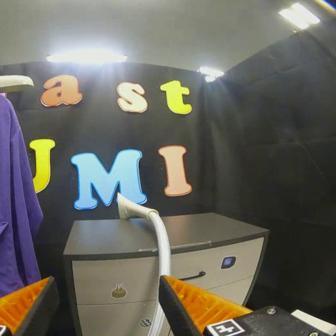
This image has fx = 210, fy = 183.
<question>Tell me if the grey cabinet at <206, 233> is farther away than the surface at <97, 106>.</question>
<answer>No</answer>
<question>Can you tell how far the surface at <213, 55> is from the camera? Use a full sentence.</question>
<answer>By my estimate, the surface at <213, 55> is 9.6 ft from the camera.</answer>
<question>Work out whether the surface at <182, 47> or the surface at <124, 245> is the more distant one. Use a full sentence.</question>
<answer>Looking at the surface at <182, 47> and the surface at <124, 245>, the one further back is the surface at <182, 47>.</answer>
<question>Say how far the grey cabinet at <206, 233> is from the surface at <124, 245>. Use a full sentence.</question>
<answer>The 3D distance between the grey cabinet at <206, 233> and the surface at <124, 245> comes to 0.7 ft.</answer>
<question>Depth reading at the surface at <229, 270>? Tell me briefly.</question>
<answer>The scene depth at the surface at <229, 270> is 1.5 ft.</answer>
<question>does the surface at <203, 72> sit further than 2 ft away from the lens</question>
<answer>Yes</answer>
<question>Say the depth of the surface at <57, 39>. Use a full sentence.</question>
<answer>The image puts the surface at <57, 39> at a depth of 7.5 ft.</answer>
